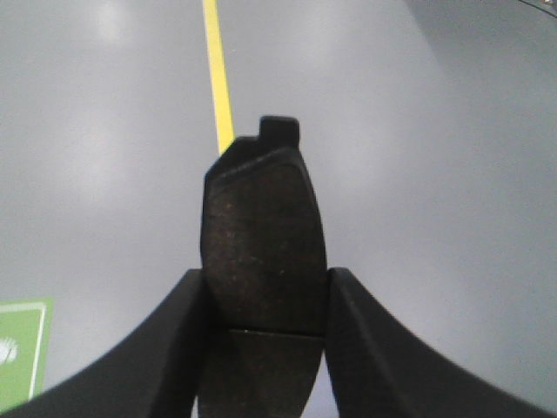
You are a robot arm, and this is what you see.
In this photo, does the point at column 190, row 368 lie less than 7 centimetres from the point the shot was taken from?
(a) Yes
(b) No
(b)
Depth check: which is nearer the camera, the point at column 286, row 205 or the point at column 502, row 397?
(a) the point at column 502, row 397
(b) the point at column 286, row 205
(a)
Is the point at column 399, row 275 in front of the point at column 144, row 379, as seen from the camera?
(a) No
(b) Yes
(a)
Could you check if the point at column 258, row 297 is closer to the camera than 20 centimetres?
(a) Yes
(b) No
(a)
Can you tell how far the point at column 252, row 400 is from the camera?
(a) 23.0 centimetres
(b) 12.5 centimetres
(b)
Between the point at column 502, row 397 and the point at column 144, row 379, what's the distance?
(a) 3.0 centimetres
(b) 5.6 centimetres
(b)
